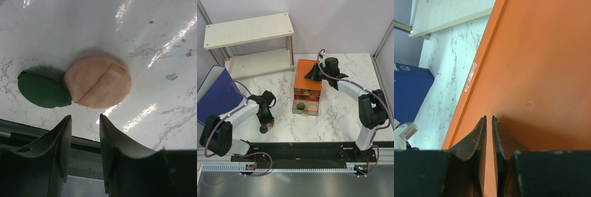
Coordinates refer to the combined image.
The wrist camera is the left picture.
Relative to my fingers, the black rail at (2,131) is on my left.
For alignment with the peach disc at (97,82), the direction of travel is right.
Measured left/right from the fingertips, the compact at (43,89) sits 38 millimeters left.
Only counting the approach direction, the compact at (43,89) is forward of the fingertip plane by 19 millimeters.
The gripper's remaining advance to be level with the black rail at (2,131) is 25 millimeters.
